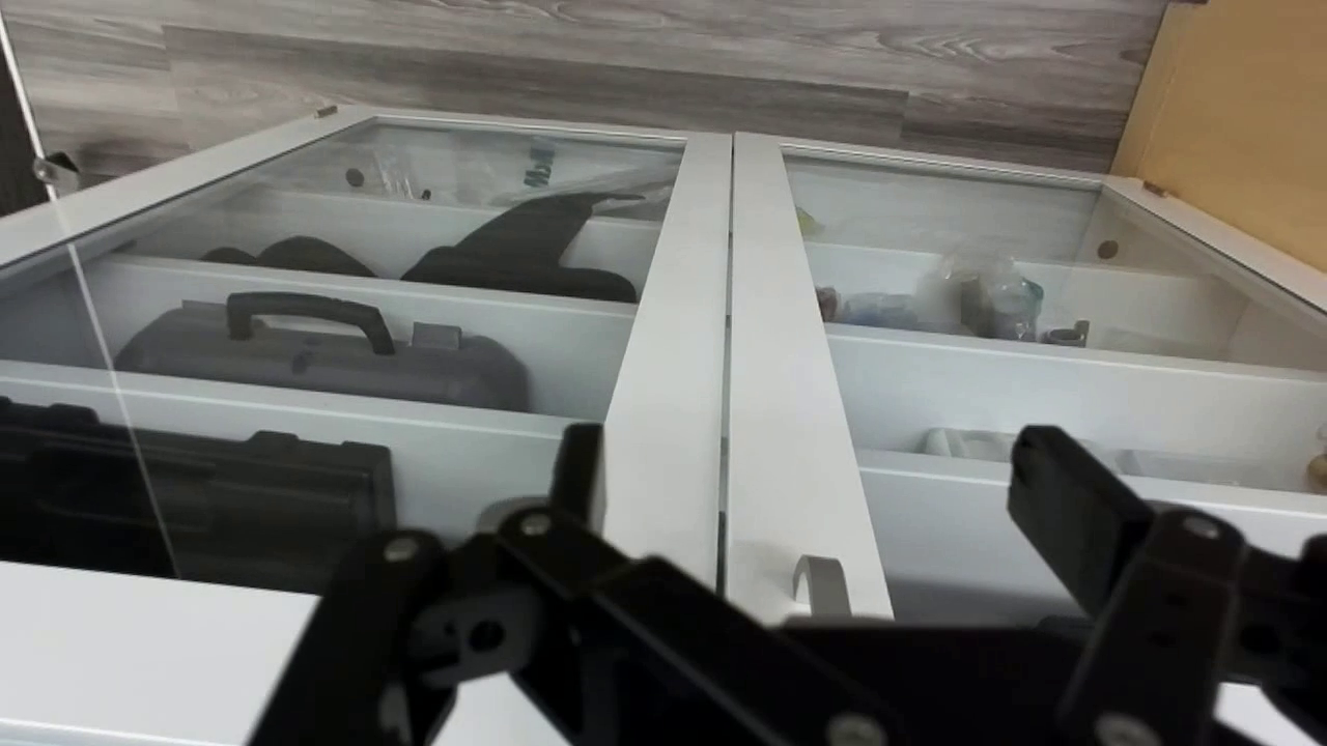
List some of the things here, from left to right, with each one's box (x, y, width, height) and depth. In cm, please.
1. white glass-door cabinet: [0, 108, 732, 636]; 62.8 cm
2. dark gray tool case: [0, 397, 396, 196]; 46.9 cm
3. dark gray tool case: [115, 292, 414, 119]; 63.9 cm
4. black curved object: [202, 235, 173, 43]; 86.7 cm
5. clear plastic bag: [260, 142, 160, 57]; 105.0 cm
6. black curved object: [401, 247, 237, 57]; 83.7 cm
7. black curved object: [455, 193, 185, 74]; 92.6 cm
8. clear plastic bag: [489, 164, 189, 50]; 117.6 cm
9. white glass-door cabinet: [727, 134, 600, 491]; 89.1 cm
10. clear plastic bag: [817, 287, 102, 42]; 90.0 cm
11. clear plastic bag: [916, 254, 128, 87]; 90.4 cm
12. clear plastic container: [923, 428, 198, 43]; 69.4 cm
13. brown cardboard panel: [1114, 0, 213, 269]; 100.5 cm
14. clear plastic container: [1120, 450, 186, 41]; 68.5 cm

